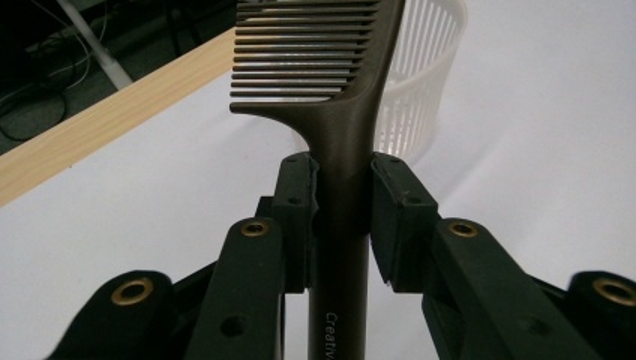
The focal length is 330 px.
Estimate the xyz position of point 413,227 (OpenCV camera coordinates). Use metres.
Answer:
(0.022, 0.011, 0.077)

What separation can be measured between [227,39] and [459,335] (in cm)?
43.8

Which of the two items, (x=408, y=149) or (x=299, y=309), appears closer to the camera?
(x=299, y=309)

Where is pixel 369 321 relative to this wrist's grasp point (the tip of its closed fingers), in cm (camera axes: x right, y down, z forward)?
(2.2, 8.5, 8.7)

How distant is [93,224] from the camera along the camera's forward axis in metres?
0.25

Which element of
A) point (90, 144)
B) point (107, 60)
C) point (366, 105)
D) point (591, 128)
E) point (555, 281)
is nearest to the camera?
point (366, 105)

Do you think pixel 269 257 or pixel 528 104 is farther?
pixel 528 104

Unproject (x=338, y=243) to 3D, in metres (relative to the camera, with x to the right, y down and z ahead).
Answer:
(0.006, 0.019, 0.097)

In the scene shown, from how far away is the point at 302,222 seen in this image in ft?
0.25

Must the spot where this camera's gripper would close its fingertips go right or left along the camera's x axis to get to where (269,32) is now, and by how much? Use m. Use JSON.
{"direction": "left", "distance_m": 0.025}

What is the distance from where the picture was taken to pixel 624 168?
0.798 ft

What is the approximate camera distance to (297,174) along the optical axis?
3.57 inches

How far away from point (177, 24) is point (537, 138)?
1.54 meters

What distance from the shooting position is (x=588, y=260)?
208mm

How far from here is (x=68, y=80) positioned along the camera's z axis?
1468 millimetres

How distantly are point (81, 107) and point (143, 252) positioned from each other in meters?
1.47

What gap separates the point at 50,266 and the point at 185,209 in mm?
102

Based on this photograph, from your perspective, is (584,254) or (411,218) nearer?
(411,218)

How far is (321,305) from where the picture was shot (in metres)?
0.10

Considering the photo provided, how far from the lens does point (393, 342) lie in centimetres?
19.1

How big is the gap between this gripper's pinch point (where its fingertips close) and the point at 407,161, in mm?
163

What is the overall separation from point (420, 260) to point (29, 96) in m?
1.93

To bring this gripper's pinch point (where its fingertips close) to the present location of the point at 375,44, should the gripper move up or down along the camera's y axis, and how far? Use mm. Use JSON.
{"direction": "up", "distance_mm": 42}

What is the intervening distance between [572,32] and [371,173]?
37.4cm

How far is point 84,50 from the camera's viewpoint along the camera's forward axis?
5.138ft

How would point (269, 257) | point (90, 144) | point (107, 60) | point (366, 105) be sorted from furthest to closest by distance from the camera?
point (107, 60) > point (90, 144) > point (366, 105) > point (269, 257)

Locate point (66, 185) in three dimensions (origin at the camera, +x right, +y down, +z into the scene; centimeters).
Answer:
(-21.7, 0.4, 27.9)
